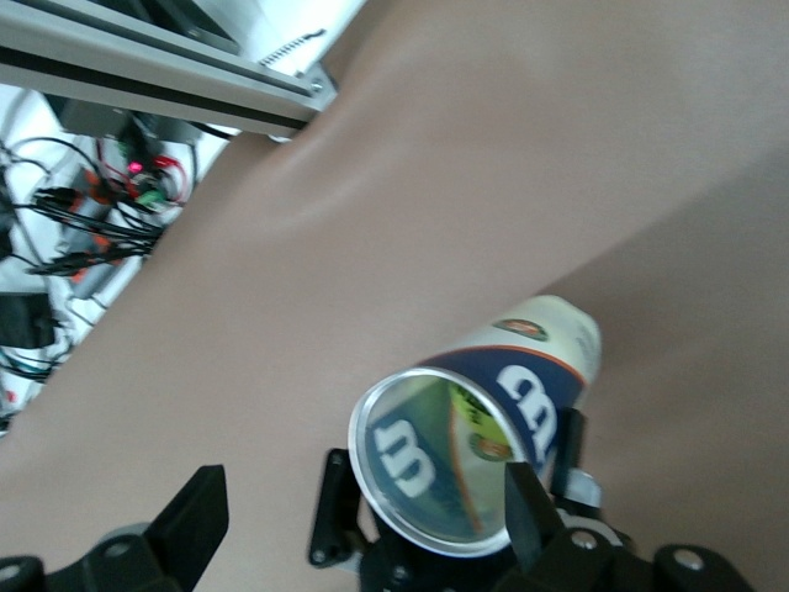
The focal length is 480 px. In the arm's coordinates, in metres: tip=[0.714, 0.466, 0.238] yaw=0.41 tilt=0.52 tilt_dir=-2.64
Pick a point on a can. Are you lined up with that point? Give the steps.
Can: at (437, 431)
Going straight down, the gripper lands at: (392, 449)
Offset right in the picture ~ 0.012 m
Offset up in the picture ~ 0.003 m
Picture right, in the arm's axes = (cos(yaw), sin(yaw)) = (cos(0.41), sin(0.41)) = (0.917, 0.399)
Picture up, in the arm's axes = (-sin(yaw), cos(yaw)) = (-0.399, 0.917)
Move = offset right * picture right + offset up * picture up = 0.012 * (0.917, 0.399) + 0.003 * (-0.399, 0.917) = (0.010, 0.008) m
Target = tip + move = (0.714, 0.466) + (0.010, 0.008) = (0.724, 0.474) m
Distance to move = sqrt(0.010**2 + 0.008**2) = 0.013 m
Lined up (within 0.02 m)? 0.013 < 0.02, so yes
